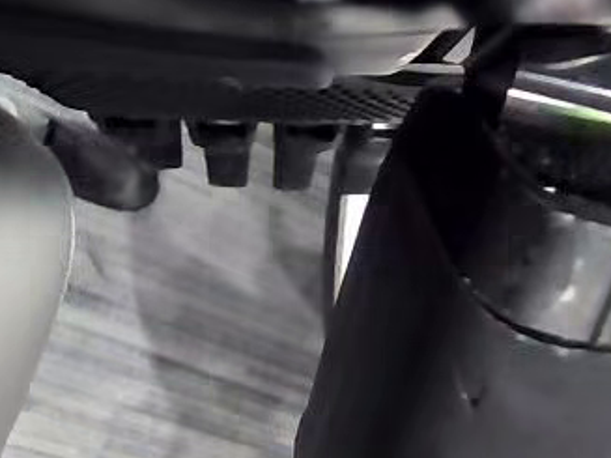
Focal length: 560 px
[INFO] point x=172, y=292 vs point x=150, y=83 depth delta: 55.0 centimetres.
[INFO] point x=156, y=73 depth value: 6.5 centimetres.
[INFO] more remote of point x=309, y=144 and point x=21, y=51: Point x=309, y=144.
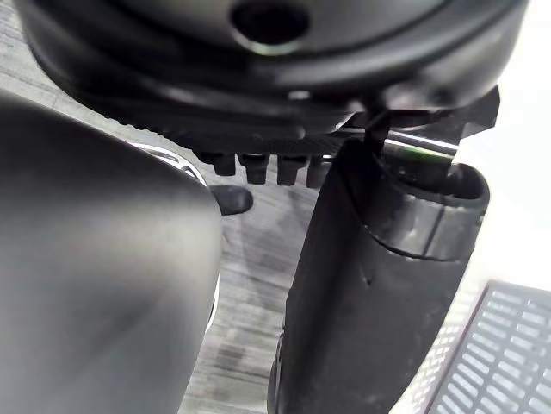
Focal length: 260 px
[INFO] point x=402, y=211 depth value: 4.8 centimetres.
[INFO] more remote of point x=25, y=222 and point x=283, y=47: Point x=25, y=222.
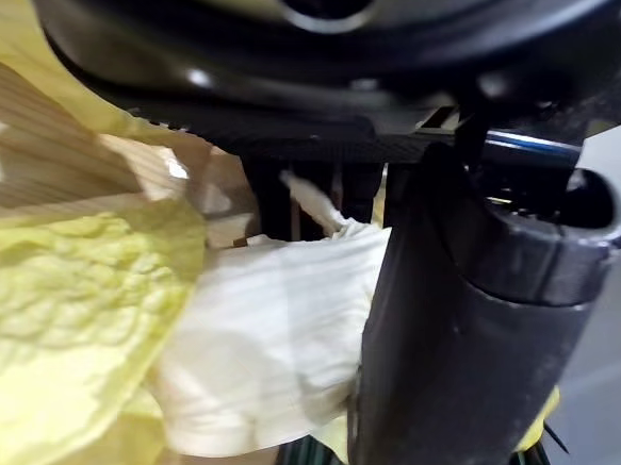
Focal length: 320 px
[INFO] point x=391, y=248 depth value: 6.6 centimetres.
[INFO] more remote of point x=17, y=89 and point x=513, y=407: Point x=17, y=89.
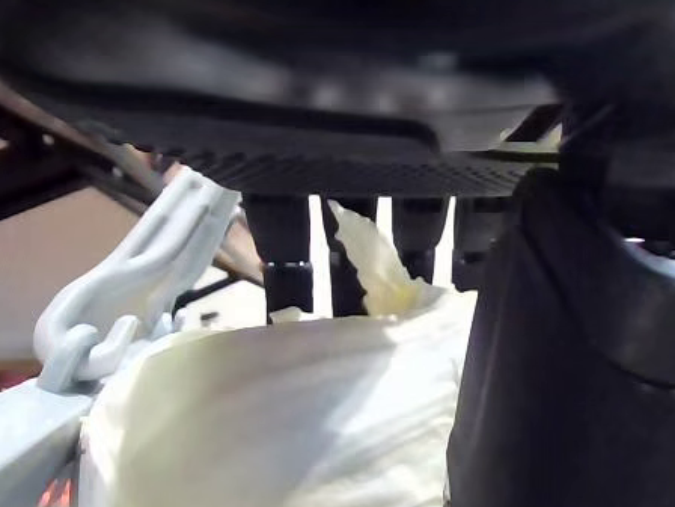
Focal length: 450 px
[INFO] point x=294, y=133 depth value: 5.7 centimetres.
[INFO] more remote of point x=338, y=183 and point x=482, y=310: Point x=338, y=183.
